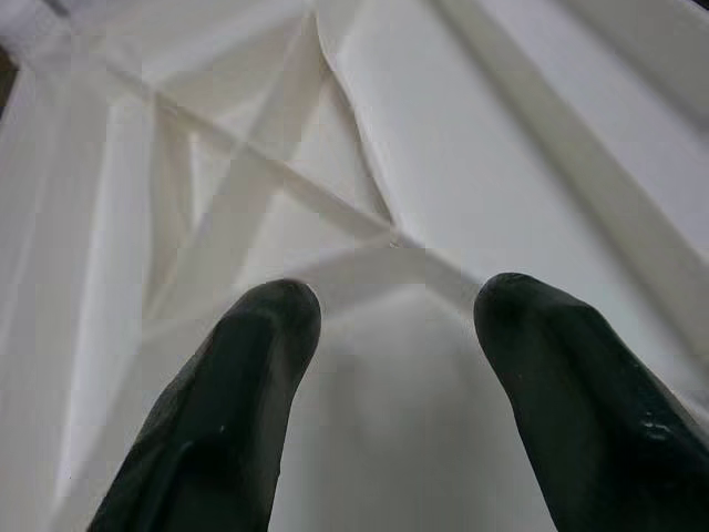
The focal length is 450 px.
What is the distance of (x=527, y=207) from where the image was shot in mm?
157

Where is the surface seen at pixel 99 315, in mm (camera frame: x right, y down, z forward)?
(-116, 22, 203)

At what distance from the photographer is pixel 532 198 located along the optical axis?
15.8 cm

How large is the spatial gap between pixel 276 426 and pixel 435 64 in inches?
7.45

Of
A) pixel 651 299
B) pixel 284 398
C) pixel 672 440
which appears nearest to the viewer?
pixel 672 440

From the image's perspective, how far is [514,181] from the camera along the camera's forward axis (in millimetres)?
164

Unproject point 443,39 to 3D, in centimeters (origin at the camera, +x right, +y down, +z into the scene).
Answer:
(4.3, -11.0, 21.6)

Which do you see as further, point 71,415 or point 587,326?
point 71,415

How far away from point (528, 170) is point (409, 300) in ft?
0.218

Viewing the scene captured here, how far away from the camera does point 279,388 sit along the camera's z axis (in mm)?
74

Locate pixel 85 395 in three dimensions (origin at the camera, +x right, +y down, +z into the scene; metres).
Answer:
(-0.111, 0.053, 0.186)

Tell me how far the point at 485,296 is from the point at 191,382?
0.061 meters

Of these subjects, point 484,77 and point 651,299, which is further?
point 484,77

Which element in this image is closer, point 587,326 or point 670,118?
point 587,326

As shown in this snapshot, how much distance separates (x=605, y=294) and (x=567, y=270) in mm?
13

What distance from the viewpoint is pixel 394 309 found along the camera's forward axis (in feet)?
0.500

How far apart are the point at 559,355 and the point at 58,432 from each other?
0.641 ft

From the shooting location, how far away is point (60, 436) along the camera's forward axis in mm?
180

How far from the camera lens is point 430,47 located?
21.8cm

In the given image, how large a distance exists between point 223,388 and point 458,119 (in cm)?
16.2

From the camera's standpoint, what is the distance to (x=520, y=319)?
0.082 meters

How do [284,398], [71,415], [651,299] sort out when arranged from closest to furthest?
[284,398]
[651,299]
[71,415]

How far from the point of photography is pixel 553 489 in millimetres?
71
